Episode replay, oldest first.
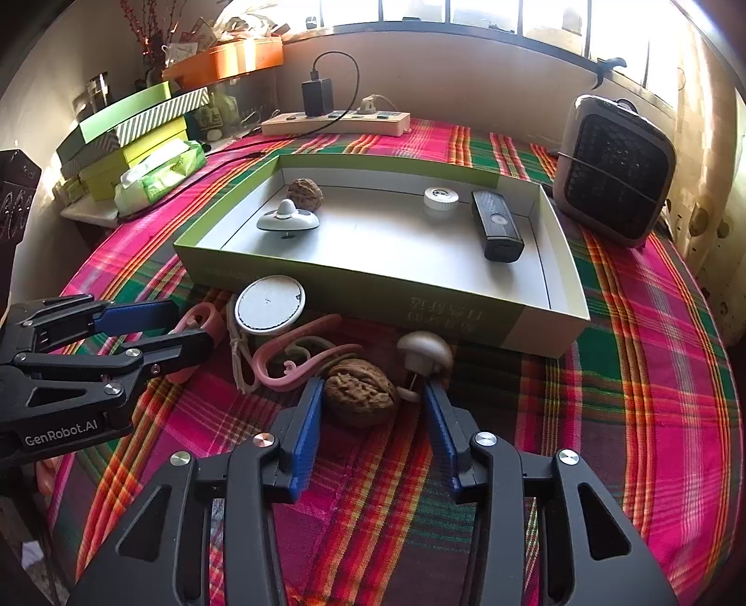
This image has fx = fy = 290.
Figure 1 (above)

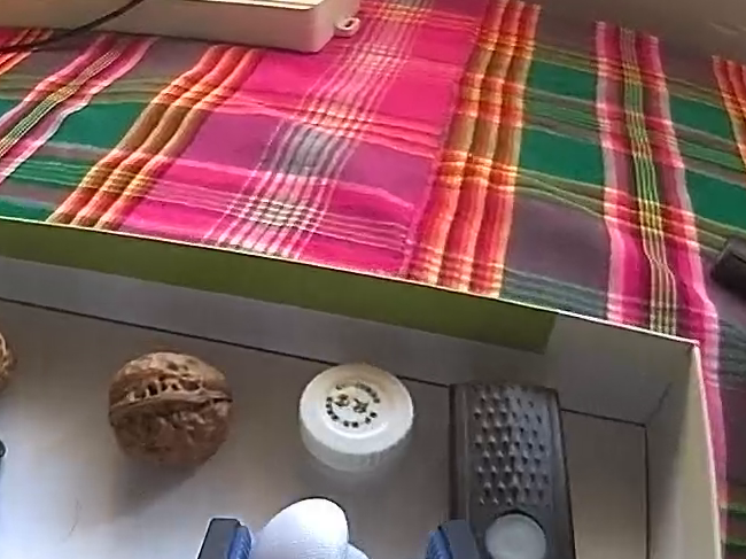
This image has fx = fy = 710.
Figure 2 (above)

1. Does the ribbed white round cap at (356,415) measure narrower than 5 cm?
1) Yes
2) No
1
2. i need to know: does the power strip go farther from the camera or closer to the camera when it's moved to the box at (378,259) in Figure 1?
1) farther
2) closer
2
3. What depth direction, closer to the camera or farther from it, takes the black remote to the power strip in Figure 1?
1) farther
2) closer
1
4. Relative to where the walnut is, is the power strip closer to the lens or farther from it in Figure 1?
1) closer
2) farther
2
